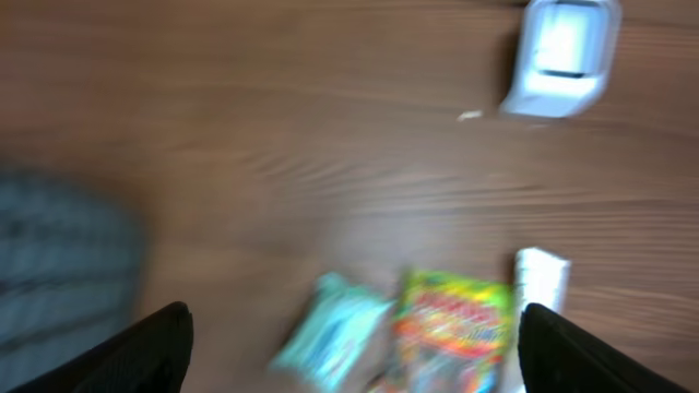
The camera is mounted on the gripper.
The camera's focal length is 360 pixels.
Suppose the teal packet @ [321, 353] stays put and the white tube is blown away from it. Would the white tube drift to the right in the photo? yes
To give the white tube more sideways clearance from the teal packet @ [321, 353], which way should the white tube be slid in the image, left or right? right
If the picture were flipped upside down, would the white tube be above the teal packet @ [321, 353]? no
